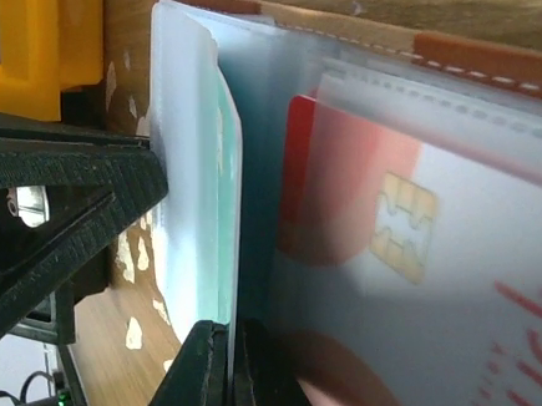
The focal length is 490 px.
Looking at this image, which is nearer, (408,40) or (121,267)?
(408,40)

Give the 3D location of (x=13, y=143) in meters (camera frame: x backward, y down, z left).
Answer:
(-0.125, -0.016, 0.069)

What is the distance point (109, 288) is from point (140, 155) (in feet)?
0.530

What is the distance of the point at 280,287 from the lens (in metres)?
0.103

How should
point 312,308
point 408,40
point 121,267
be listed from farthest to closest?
1. point 121,267
2. point 312,308
3. point 408,40

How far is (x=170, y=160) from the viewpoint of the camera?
13.7 cm

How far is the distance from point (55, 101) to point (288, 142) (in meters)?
0.134

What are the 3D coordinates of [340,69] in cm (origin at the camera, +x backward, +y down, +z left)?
(-8.1, -2.2, -1.1)

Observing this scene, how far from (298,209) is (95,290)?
20.7cm

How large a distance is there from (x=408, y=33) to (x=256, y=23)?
0.137 ft

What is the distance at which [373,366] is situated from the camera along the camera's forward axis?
8.3 centimetres

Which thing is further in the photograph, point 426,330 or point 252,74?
point 252,74

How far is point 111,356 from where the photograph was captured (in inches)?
11.40

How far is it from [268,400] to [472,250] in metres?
0.032

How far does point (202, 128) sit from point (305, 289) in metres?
0.046

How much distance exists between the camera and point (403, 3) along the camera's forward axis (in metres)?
0.070

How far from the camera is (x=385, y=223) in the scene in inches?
2.98

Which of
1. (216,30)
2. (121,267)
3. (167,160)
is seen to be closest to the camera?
(216,30)

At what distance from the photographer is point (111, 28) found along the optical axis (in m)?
0.203

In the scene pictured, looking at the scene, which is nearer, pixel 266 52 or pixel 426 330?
pixel 426 330

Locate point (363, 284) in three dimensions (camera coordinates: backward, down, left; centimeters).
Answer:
(-8.2, 1.3, -1.5)

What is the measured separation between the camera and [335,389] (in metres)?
0.092

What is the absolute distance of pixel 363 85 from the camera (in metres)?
0.077
